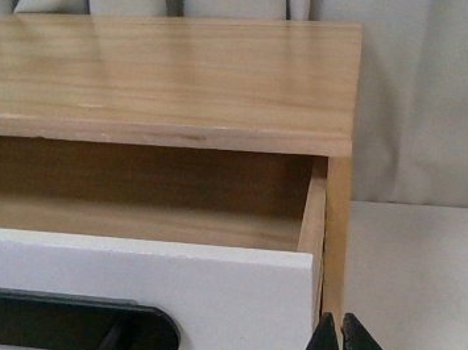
**fingertips—the drawer located at (156,212) distance? (Unit: centimetres) Number only.**
27.2

